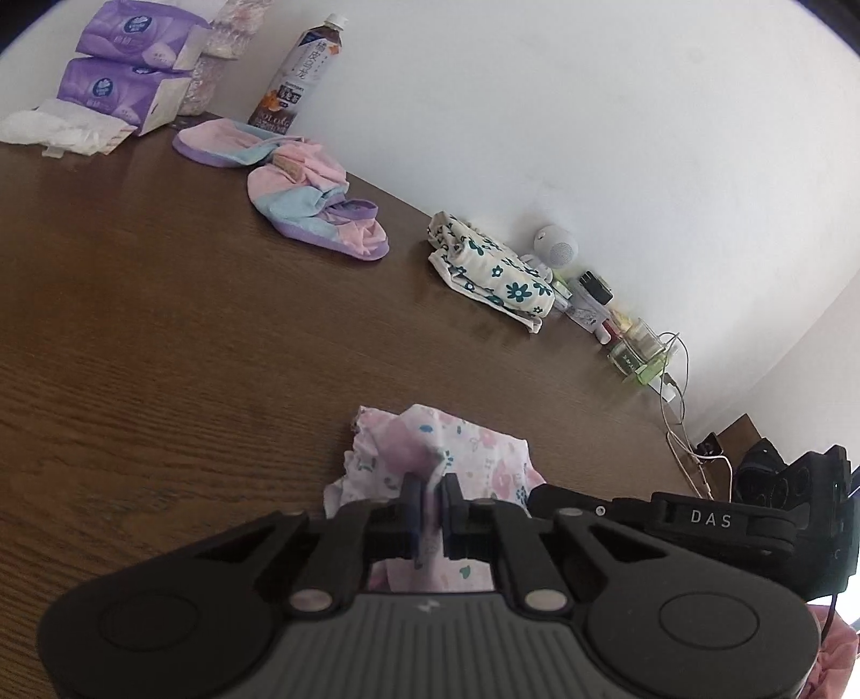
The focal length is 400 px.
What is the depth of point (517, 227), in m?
0.700
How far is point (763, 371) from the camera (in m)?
1.237
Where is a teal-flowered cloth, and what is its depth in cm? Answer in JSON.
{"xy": [473, 263], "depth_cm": 45.1}
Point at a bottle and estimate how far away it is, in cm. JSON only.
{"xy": [309, 59], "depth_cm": 37.4}
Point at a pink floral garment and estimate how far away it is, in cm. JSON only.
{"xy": [428, 442], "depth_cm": 16.9}
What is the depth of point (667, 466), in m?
0.568
